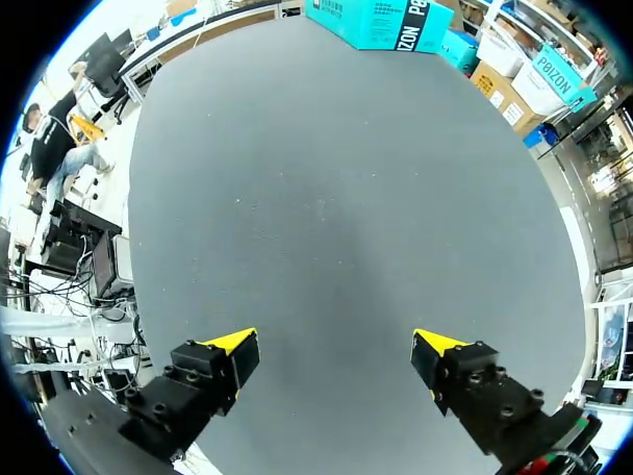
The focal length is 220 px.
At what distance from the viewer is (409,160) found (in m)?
0.235

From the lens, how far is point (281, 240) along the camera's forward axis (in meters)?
0.210

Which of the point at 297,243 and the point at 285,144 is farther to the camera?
the point at 285,144

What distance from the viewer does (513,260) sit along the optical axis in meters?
0.199

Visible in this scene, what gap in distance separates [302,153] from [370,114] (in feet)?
0.374

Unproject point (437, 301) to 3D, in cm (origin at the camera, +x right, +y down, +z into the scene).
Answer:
(12.2, 6.4, 19.0)

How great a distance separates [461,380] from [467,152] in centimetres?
30.9

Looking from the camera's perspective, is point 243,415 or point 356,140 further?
point 356,140

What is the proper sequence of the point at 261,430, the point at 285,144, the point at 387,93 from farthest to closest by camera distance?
the point at 387,93, the point at 285,144, the point at 261,430

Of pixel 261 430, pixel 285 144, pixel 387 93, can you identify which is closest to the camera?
pixel 261 430

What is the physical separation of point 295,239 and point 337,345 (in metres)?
0.108

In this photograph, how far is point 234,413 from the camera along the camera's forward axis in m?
0.162

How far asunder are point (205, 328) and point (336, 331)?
0.131 m

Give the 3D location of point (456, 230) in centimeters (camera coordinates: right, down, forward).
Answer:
(15.7, -0.9, 21.1)

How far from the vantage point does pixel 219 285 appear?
19.9cm

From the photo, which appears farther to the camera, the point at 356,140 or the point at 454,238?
the point at 356,140

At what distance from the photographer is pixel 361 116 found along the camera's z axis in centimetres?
25.5

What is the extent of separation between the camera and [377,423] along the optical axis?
156 millimetres

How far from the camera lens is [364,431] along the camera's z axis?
6.06 inches

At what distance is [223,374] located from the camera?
2.48 inches

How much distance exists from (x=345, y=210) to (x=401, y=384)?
0.186m

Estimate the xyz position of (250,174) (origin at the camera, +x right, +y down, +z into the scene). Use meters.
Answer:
(-0.075, -0.071, 0.231)
